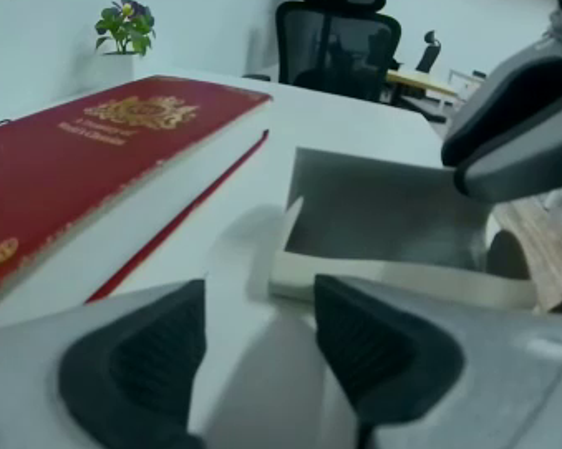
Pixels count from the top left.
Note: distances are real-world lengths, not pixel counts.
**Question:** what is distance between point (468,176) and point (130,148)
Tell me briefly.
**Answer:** 17 centimeters

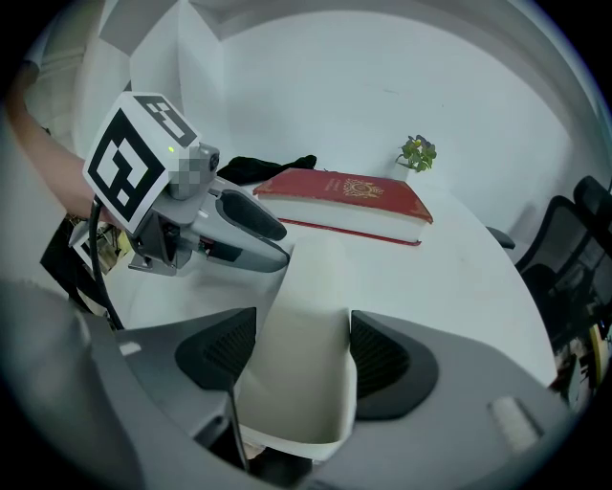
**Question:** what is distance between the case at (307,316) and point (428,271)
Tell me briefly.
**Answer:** 17 centimeters

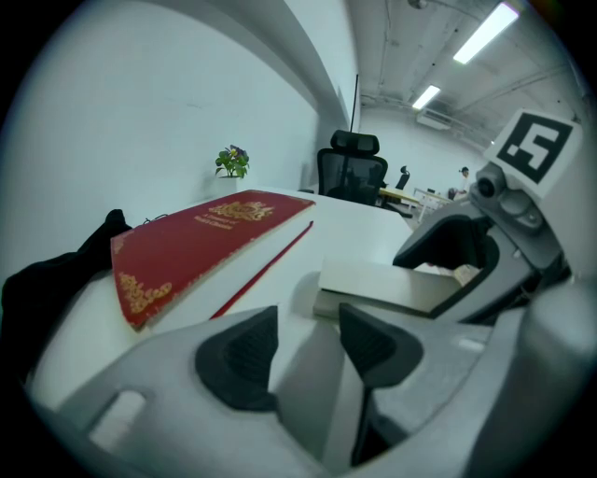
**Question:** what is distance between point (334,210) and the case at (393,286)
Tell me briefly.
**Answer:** 29 centimeters

